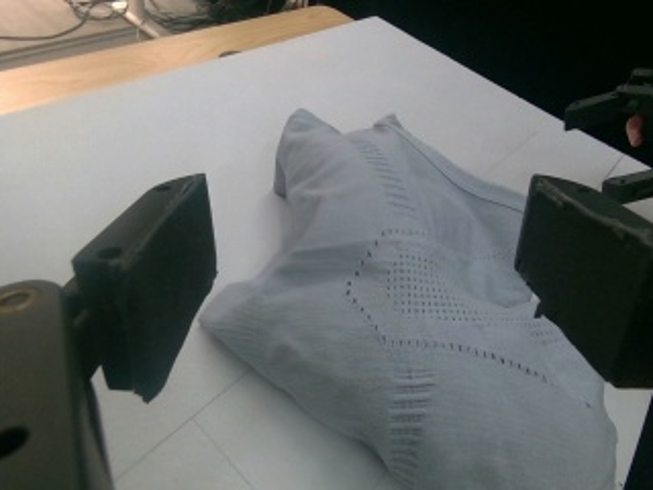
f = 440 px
Along the camera's viewing axis, pixel (478, 203) is 29.3cm out.
Along the camera's viewing axis, the garment at (415, 307) is 20.9cm out.
Along the camera's viewing axis, pixel (66, 117) is 37.6cm out.
Along the camera's viewing axis, pixel (139, 268) is 7.6cm out.
Along the camera's viewing axis, pixel (215, 229) is 32.5cm out.
